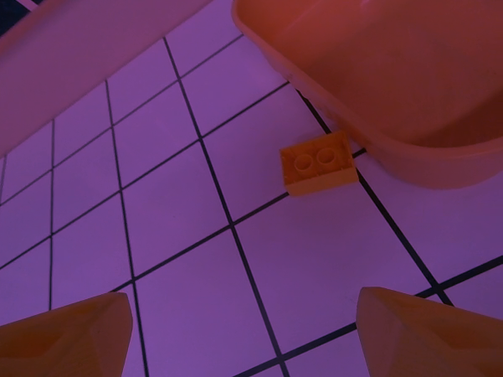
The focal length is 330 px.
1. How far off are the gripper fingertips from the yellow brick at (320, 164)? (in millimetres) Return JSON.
{"result_mm": 151}
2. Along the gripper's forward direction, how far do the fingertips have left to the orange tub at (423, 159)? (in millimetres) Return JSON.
{"result_mm": 78}
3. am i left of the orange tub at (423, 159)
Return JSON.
{"result": true}
